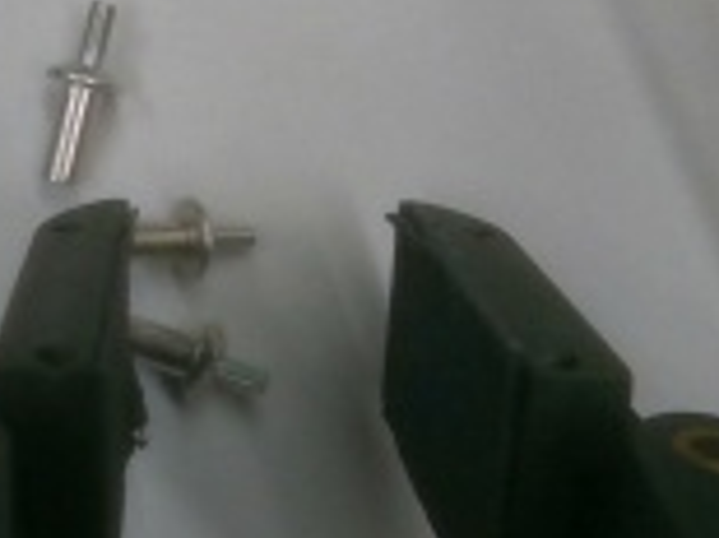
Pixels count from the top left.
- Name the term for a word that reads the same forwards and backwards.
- A palindrome
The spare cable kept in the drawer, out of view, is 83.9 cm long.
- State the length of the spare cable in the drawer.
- 83.9 cm
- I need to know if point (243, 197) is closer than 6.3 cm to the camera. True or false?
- false
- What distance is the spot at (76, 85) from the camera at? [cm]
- about 11.2 cm
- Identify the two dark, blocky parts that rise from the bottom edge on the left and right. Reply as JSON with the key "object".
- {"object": "gripper fingers"}
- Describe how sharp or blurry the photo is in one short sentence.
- The photo is blurry and lacks fine detail.
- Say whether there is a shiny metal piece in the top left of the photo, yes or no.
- Yes, there is.
